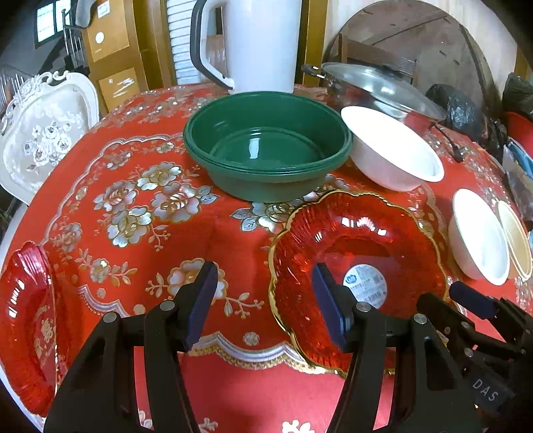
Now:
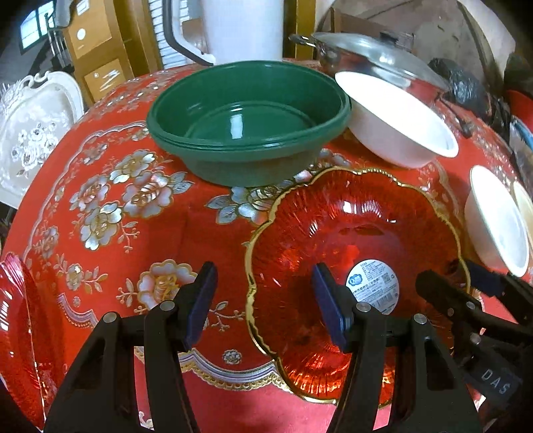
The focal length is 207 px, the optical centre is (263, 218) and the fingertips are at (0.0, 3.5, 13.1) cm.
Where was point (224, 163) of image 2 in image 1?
[246, 181]
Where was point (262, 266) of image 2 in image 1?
[281, 266]
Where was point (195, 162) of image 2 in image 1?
[222, 178]
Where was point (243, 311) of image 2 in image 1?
[262, 300]
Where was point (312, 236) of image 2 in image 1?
[317, 243]
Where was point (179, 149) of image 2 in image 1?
[211, 166]
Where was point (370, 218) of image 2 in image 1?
[364, 232]
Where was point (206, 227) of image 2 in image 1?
[231, 233]
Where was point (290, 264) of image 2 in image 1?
[302, 265]
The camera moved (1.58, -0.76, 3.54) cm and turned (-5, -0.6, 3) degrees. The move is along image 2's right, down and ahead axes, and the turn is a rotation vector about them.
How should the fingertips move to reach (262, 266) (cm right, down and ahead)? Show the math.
Same point in image 1: (281, 266)
Lens distortion: small
Corrected for the turn = (281, 266) rotated by (5, 0.6, -3) degrees = (285, 246)
Shift in x = 285 - 262 = 23 px
Pixels from centre = 285 - 263 = 22 px
Depth = (focal length * move right - pixels from centre * move ahead) / shift = (207 * 1.58 - 22 * 3.54) / 23 = (327.06 - 77.88) / 23 = 249.18 / 23 = 10.8 cm
Right of the camera = (x - centre x) * depth / focal length = (262 - 263) * 10.8 / 207 = -0.1 cm
Down from the camera = (y - centre y) * depth / focal length = (266 - 218) * 10.8 / 207 = 2.5 cm
From the fingertips = (right, down, depth) - fingertips = (-0.1, 2.5, 10.8) - (0.0, 3.5, 13.1) = (-0.1, -1.0, -2.3) cm
Between the fingers? maybe
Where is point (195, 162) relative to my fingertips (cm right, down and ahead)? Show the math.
Same point in image 1: (222, 178)
Lens distortion: too large to triangulate
Depth by eye: about 13.6 cm
Right of the camera: about -4.9 cm
Down from the camera: about -3.9 cm
From the fingertips = (right, down, depth) - fingertips = (-4.9, -3.9, 13.6) - (0.0, 3.5, 13.1) = (-4.9, -7.4, 0.5) cm
Between the fingers? no
